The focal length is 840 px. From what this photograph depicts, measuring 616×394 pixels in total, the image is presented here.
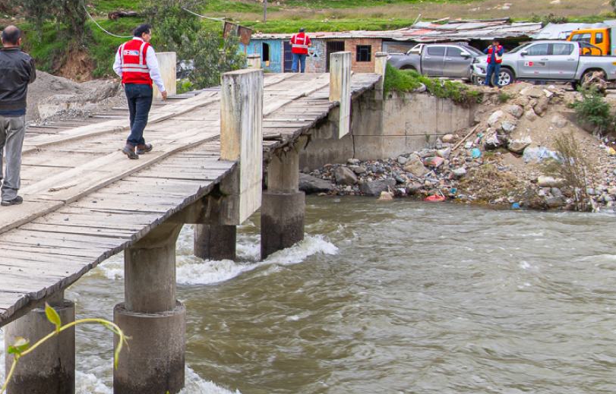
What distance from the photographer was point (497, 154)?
21.1m

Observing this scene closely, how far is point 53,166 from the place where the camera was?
8.88 metres

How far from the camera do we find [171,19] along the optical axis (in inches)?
997

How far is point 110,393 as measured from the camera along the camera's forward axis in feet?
30.4

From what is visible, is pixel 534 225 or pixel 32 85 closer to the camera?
pixel 534 225

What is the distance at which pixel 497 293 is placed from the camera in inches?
519

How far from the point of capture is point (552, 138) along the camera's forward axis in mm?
21304

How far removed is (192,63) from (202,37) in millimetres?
750

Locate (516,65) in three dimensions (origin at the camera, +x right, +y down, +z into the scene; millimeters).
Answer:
(5842, -3730, 24381)

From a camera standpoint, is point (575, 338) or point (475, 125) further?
point (475, 125)

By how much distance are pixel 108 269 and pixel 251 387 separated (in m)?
5.24

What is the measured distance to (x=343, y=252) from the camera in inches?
613

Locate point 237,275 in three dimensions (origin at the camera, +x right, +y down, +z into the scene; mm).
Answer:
(-1194, 1303, 14260)

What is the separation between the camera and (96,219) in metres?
6.62

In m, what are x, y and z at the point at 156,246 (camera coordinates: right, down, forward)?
(-1.46, 0.48, 8.08)

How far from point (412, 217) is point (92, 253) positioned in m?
13.1

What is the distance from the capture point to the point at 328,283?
44.9 feet

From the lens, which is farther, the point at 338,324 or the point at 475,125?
the point at 475,125

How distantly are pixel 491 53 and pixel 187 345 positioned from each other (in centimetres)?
1613

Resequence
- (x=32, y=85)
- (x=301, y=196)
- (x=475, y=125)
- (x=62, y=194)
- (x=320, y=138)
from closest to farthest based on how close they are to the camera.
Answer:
(x=62, y=194) → (x=301, y=196) → (x=320, y=138) → (x=475, y=125) → (x=32, y=85)

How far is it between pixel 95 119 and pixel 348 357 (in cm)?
540

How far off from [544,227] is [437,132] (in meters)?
5.95

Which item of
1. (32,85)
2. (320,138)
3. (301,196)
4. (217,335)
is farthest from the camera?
(32,85)
